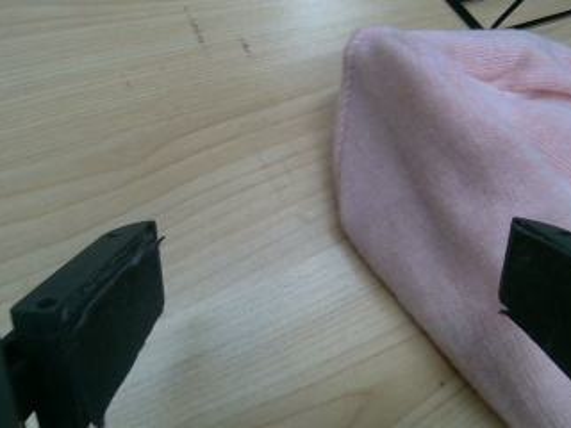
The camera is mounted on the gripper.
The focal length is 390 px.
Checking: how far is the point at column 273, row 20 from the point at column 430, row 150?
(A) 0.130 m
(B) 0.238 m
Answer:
(A) 0.130 m
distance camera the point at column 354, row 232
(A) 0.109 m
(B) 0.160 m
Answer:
(B) 0.160 m
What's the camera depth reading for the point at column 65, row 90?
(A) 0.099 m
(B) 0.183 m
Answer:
(B) 0.183 m
